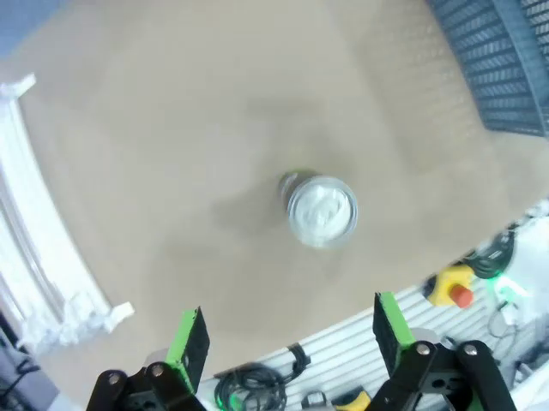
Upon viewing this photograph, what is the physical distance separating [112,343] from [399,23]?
0.612m

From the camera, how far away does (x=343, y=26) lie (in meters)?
0.323

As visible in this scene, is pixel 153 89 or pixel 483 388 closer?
pixel 483 388

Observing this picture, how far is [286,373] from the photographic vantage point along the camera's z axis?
1.950 ft

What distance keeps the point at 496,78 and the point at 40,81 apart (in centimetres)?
59.9

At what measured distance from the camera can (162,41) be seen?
31.3 cm

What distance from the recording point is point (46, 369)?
0.408m

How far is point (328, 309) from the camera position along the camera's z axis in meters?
0.413

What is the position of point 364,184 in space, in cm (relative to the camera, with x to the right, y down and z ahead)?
(10.5, -4.6, 37.5)

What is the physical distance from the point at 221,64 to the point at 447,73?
29.5cm

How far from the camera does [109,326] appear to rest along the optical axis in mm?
366

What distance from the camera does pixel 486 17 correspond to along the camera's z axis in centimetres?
24.3

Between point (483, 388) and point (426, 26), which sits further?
point (426, 26)

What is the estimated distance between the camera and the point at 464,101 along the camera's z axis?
1.169 feet

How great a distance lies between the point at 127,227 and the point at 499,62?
0.506m

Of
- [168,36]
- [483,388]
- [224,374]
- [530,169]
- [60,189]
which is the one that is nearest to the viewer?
[483,388]

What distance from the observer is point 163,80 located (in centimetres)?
32.6

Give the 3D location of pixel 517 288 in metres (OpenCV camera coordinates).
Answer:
(0.505, 0.142, 0.516)

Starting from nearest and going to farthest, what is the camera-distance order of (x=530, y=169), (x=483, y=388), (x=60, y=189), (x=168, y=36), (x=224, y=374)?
1. (x=483, y=388)
2. (x=168, y=36)
3. (x=60, y=189)
4. (x=530, y=169)
5. (x=224, y=374)

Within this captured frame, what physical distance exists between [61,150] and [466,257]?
0.708 m

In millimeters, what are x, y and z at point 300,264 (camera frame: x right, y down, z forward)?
(25, 55, 394)

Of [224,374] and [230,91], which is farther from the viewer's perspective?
[224,374]

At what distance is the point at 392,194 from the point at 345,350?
369 mm
